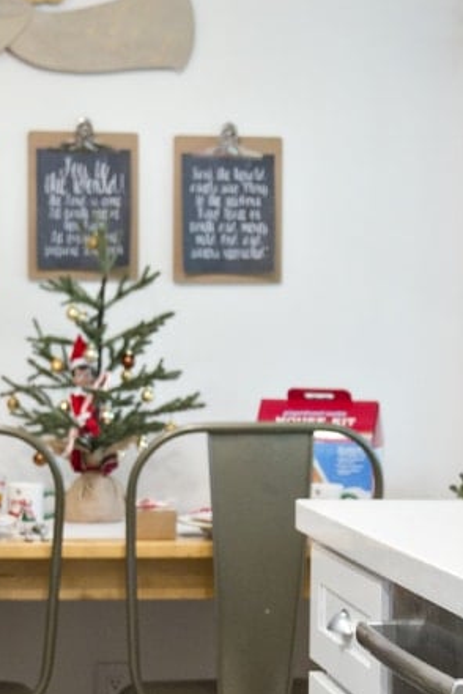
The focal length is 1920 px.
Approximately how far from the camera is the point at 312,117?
4097mm

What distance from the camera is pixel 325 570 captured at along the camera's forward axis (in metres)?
2.49

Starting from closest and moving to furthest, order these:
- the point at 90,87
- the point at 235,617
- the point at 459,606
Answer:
the point at 459,606 < the point at 235,617 < the point at 90,87

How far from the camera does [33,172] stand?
4010 millimetres

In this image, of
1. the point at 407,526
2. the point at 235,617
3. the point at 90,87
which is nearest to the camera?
the point at 407,526

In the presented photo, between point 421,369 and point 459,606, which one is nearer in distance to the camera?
point 459,606

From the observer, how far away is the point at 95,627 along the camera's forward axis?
403 centimetres

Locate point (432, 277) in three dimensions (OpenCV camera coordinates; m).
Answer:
(0.43, -0.15, 4.13)

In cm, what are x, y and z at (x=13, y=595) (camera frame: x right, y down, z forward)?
(-40, 46, 352)

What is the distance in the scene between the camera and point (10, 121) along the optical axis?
4014mm

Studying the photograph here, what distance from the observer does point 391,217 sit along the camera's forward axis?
412 cm

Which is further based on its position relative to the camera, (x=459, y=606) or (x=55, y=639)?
(x=55, y=639)

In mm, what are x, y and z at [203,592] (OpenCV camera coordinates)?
(-52, 460, 3578)

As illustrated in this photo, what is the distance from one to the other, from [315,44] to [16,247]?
0.76m

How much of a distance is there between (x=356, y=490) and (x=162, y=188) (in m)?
0.79

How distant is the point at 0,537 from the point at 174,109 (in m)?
1.04

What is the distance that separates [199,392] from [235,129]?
55 centimetres

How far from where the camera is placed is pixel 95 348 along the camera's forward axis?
12.8 feet

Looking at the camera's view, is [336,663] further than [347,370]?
No

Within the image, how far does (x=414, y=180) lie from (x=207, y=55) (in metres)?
0.51

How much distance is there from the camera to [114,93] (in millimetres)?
4046

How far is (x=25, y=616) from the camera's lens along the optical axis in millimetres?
4015

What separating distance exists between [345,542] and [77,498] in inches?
60.6
